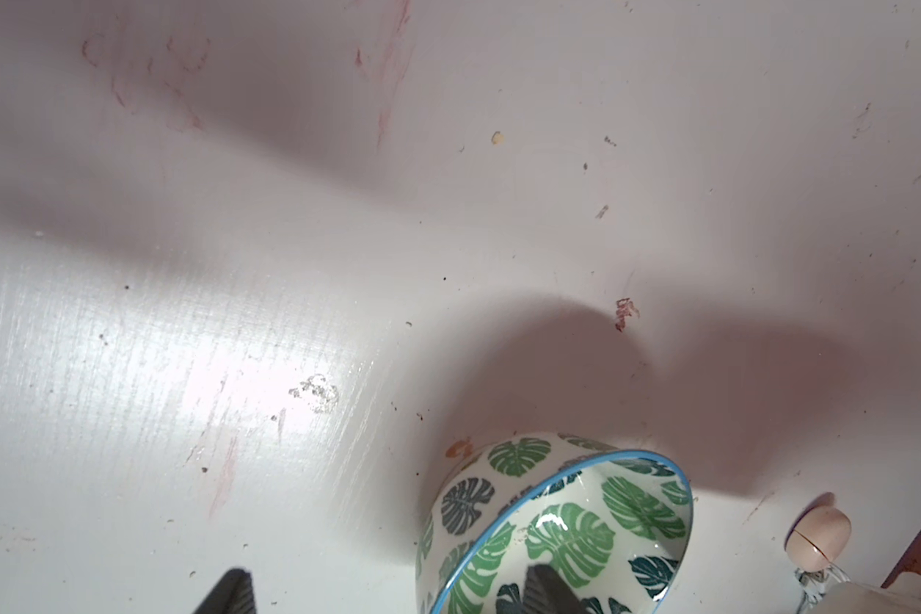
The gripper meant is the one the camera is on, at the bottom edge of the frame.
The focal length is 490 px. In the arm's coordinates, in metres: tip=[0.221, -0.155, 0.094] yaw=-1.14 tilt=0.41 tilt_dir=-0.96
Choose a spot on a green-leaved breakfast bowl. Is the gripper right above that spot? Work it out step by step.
Green-leaved breakfast bowl: at (577, 504)
Spot straight below the gripper: (289, 376)
Gap right in the picture ≈ 0.122 m
Gap up in the picture ≈ -0.080 m
Picture right, in the arm's axes = (cos(yaw), sin(yaw)) = (cos(-1.14), sin(-1.14)) = (0.418, -0.909)
Picture up, in the arm's axes = (-sin(yaw), cos(yaw)) = (0.909, 0.418)
Move = gap right × picture right + gap up × picture up = 0.122 × (0.418, -0.909) + (-0.080) × (0.909, 0.418) = (-0.022, -0.144) m
Goal = tip + move = (0.221, -0.155) + (-0.022, -0.144) = (0.199, -0.299) m
Distance to move = √((-0.022)² + (-0.144)²) = 0.146 m
Lined up (within 0.02 m)? 0.146 ≥ 0.02, so no
